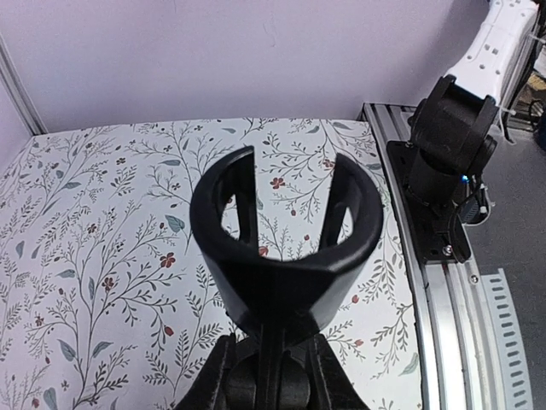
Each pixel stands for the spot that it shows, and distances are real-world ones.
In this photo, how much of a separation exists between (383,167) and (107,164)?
0.415 metres

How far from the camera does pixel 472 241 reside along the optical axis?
0.954 ft

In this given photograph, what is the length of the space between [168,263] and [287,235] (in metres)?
0.132

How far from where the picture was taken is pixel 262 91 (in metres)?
0.481

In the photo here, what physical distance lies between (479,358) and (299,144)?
35.3 cm

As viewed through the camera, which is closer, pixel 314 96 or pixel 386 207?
pixel 386 207

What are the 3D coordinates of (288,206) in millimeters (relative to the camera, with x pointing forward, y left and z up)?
(339, -22, -6)

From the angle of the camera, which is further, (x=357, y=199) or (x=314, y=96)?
(x=314, y=96)

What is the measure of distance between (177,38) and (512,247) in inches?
22.69

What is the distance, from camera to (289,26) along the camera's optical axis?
390 millimetres

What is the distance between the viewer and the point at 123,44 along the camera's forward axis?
40.9cm

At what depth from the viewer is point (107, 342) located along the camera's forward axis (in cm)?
23.6

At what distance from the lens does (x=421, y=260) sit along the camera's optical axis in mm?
279

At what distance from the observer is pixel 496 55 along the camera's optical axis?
21.2 cm

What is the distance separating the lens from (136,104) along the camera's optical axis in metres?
0.503

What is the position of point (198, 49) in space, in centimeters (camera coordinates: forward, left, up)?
(42.3, 11.8, 24.7)

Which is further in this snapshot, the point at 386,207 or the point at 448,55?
the point at 448,55
